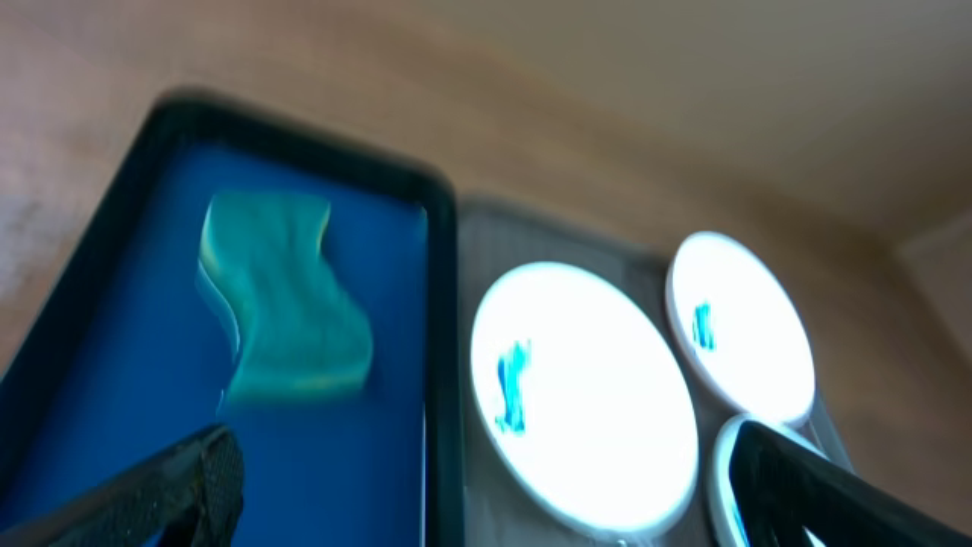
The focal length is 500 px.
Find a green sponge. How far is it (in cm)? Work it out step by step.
Position in the image: (292, 318)
Edge pixels: (213, 310), (337, 281)
Apparent size = sqrt((337 - 213)**2 + (310 - 281)**2) = 127 px
True size ~ 6.6 cm
Distance = focal length * true size / apparent size = 500 * 6.6 / 127 = 26.0 cm
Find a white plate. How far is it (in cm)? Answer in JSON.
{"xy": [599, 442], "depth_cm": 33.4}
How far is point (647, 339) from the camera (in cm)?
39.1
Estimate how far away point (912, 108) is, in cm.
67.7
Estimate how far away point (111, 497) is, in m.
0.065
